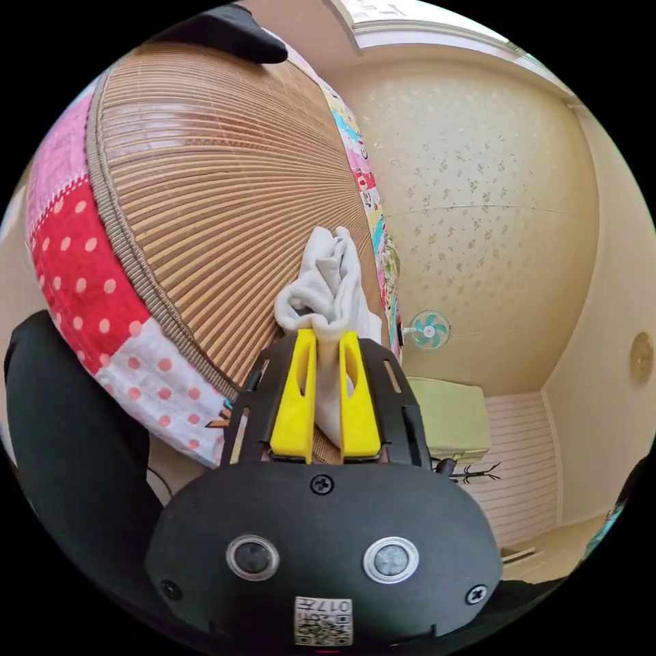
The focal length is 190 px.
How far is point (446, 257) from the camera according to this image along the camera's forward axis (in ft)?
4.408

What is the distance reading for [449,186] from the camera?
1.010 meters

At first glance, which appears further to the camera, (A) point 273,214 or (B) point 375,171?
(B) point 375,171

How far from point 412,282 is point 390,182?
0.846m

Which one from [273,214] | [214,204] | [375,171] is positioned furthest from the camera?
[375,171]

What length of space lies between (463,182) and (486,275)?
0.795 m

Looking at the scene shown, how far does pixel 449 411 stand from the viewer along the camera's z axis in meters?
1.840

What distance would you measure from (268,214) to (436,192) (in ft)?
5.002

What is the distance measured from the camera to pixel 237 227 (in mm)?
155

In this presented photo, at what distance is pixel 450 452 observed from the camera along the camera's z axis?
5.287 feet

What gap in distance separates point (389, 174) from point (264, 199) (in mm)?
1453

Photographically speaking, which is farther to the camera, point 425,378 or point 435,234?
point 425,378

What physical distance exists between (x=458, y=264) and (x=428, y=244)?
1.037 ft

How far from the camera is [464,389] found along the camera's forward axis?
6.524ft

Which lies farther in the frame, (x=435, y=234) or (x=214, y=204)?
(x=435, y=234)

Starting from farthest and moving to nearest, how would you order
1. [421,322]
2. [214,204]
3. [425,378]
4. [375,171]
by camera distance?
[425,378]
[421,322]
[375,171]
[214,204]

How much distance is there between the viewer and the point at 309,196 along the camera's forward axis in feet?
0.952

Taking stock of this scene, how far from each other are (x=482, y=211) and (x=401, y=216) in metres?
0.673

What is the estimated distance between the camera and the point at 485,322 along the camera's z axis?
5.066ft

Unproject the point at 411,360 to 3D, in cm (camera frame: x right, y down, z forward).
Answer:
(89.2, 29.8, 206.5)

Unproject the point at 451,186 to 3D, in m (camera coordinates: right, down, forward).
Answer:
(0.881, -1.090, 1.005)

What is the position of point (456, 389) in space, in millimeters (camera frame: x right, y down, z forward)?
(1520, 680, 2005)

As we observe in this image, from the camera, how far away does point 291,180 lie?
9.37 inches
